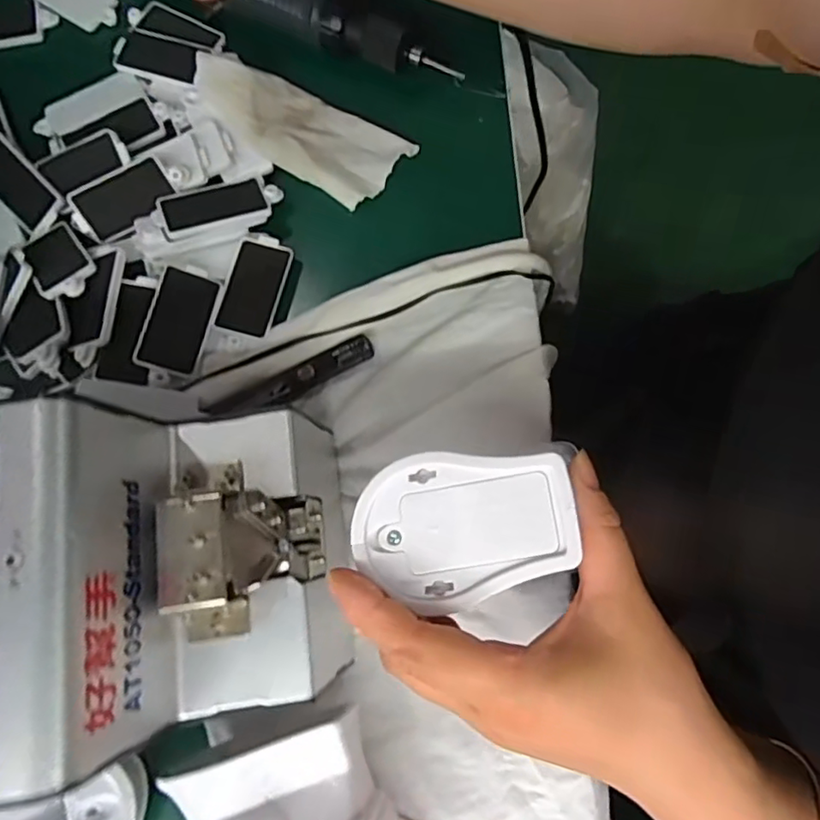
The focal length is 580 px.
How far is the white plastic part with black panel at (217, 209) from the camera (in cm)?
36.0
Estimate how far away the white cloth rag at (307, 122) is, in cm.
37.1
